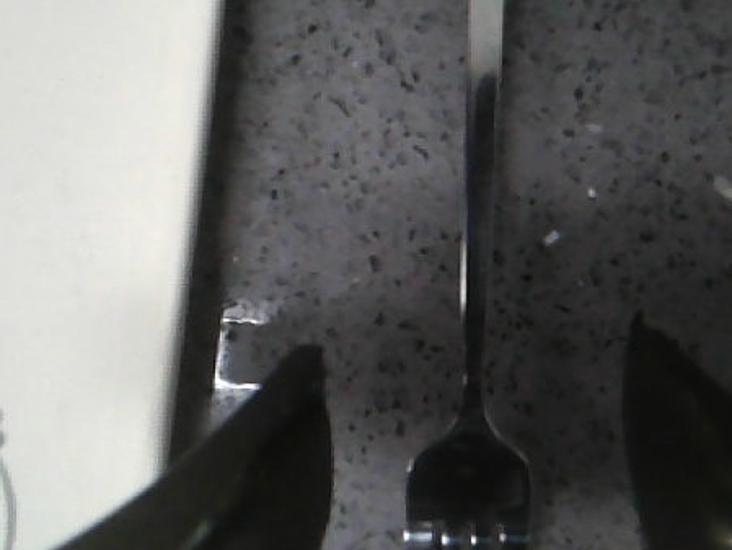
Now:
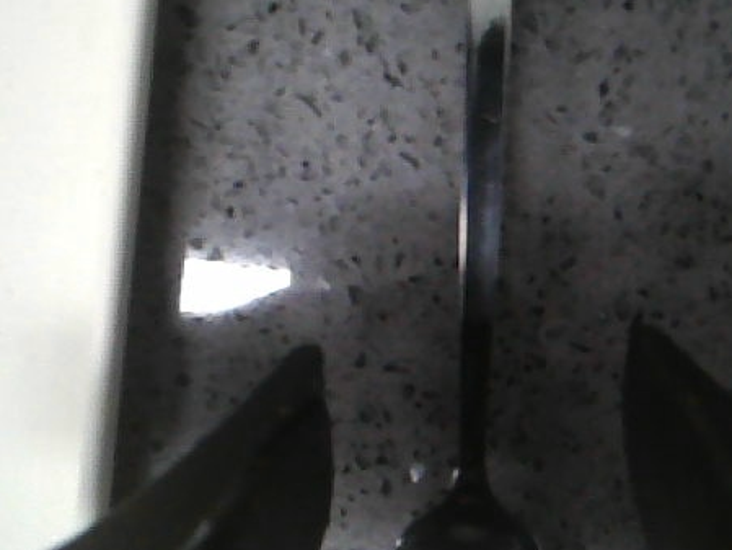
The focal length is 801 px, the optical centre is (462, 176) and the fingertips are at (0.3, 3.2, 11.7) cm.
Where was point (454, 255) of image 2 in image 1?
[457, 231]
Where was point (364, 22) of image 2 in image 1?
[385, 40]
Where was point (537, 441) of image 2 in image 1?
[526, 388]
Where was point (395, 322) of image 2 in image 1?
[408, 286]
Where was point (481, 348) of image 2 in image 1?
[479, 308]
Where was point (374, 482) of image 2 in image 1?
[390, 424]
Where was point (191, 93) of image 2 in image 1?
[244, 97]
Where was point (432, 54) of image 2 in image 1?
[440, 66]
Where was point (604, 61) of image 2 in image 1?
[578, 71]
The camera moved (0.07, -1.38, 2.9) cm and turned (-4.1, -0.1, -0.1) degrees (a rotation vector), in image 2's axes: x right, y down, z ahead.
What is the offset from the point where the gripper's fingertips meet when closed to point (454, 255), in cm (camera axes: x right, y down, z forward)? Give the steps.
Same point in image 1: (457, 231)
Lens distortion: small
Corrected for the turn = (457, 231) rotated by (4.1, 0.1, 0.1) degrees = (458, 174)
Disparity in y = 174 − 255 = -81 px
Pixels from centre = 174 − 176 = -2 px
Depth = (focal length × move down − pixels from centre × move ahead) / disparity = (801 × (-1.38) − (-2) × 2.9) / (-81) = (-1105.38 − (-5.8)) / (-81) = -1099.58 / (-81) = 13.6 cm
Right of the camera = (x − centre x) × depth / focal length = (454 − 462) × 13.6 / 801 = -0.1 cm
Down from the camera = (y − centre y) × depth / focal length = (255 − 176) × 13.6 / 801 = 1.3 cm
Offset = (right, down, depth) − fingertips = (-0.1, 1.3, 13.6) − (0.3, 3.2, 11.7) = (-0.4, -1.9, 1.9) cm
Between the fingers? no
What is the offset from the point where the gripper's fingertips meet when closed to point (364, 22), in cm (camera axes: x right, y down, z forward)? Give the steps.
Same point in image 1: (385, 40)
Lens distortion: small
Corrected for the turn = (385, 40) rotated by (4.1, 0.1, 0.1) degrees = (386, -20)
Disparity in y = -20 − 22 = -42 px
Pixels from centre = -20 − 176 = -196 px
Depth = (focal length × move down − pixels from centre × move ahead) / disparity = (801 × (-1.38) − (-196) × 2.9) / (-42) = (-1105.38 − (-568.4)) / (-42) = -536.98 / (-42) = 12.8 cm
Right of the camera = (x − centre x) × depth / focal length = (364 − 462) × 12.8 / 801 = -1.6 cm
Down from the camera = (y − centre y) × depth / focal length = (22 − 176) × 12.8 / 801 = -2.5 cm
Offset = (right, down, depth) − fingertips = (-1.6, -2.5, 12.8) − (0.3, 3.2, 11.7) = (-1.9, -5.7, 1.1) cm
Between the fingers? no
